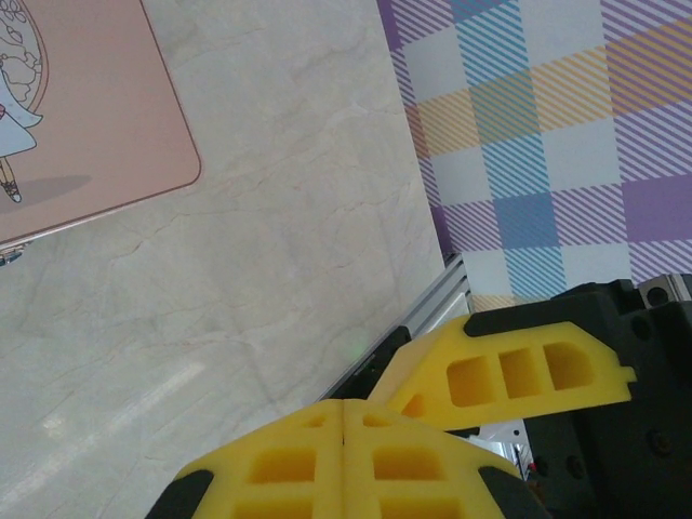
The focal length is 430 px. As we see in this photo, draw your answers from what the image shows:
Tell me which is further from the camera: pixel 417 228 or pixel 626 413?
pixel 417 228

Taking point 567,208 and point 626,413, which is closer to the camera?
point 626,413

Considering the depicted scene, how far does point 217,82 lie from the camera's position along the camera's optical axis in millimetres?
396

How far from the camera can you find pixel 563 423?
13.1 cm

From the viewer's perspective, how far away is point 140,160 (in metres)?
0.254

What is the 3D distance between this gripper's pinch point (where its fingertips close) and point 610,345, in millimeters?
67

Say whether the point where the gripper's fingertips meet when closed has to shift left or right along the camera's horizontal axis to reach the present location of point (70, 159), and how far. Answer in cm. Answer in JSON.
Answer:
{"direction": "left", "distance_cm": 14.6}

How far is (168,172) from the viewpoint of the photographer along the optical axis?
26.7 cm

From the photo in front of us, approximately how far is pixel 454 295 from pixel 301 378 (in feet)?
1.201

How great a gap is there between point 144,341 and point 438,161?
0.538 m

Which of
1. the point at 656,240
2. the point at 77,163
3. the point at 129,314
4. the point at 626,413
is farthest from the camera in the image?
the point at 656,240

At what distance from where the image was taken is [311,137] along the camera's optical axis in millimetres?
487

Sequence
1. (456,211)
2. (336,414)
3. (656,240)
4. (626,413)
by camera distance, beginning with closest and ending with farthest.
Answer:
(336,414) < (626,413) < (656,240) < (456,211)

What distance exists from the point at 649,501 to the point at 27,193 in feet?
0.914

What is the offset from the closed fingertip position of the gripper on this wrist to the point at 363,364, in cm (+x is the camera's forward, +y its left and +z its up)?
(44.6, -3.0, -9.7)

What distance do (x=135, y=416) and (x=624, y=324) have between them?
343 millimetres

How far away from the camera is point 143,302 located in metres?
0.340

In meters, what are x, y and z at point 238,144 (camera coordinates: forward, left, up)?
(0.412, 0.099, 0.113)

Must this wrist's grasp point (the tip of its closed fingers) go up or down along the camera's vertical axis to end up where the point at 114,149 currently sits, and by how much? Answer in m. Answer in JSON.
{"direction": "up", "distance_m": 0.099}

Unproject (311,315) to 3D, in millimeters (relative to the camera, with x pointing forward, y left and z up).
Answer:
(480, 31, -61)

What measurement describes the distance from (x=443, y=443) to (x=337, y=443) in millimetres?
17

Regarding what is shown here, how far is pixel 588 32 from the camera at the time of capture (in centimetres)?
51.6

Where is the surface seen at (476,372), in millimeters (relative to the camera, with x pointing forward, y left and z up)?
(101, -33, -27)

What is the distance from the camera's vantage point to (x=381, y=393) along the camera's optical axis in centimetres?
10.7

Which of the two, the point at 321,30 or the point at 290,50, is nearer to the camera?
the point at 290,50

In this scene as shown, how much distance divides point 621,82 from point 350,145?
342mm

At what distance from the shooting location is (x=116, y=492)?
0.321 meters
